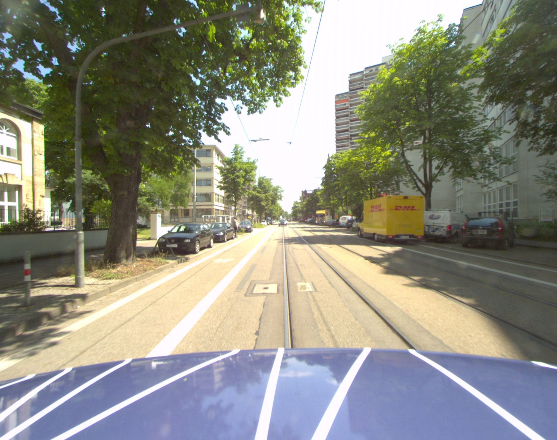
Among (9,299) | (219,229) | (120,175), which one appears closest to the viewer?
(9,299)

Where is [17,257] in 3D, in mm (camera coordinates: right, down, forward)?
(-8648, 1248, 8553)

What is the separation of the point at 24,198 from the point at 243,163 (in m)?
15.9

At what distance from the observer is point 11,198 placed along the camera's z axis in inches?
580

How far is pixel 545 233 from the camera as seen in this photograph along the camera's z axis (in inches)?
591

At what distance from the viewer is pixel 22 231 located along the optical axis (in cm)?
1041

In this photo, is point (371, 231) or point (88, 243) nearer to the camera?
point (88, 243)

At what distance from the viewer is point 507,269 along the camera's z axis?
817cm

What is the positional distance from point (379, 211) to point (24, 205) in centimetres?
2087

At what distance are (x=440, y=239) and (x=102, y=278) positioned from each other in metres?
16.5

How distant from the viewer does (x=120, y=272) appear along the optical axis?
285 inches

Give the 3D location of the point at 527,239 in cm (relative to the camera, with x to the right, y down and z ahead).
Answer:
(1631, 128, 1643)

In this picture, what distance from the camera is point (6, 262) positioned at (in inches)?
324

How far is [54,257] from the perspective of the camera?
32.5ft

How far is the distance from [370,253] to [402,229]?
12.7ft

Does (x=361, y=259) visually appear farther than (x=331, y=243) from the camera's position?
No

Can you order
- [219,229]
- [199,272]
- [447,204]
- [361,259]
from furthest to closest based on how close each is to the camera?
[447,204], [219,229], [361,259], [199,272]

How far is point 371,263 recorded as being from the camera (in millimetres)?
9251

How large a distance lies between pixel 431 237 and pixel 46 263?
18603 millimetres

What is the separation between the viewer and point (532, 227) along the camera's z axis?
15.9m

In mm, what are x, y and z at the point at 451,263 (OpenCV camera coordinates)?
(6164, 1570, 8965)

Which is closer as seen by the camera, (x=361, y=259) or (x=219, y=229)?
(x=361, y=259)

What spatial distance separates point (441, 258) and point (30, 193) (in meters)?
22.1
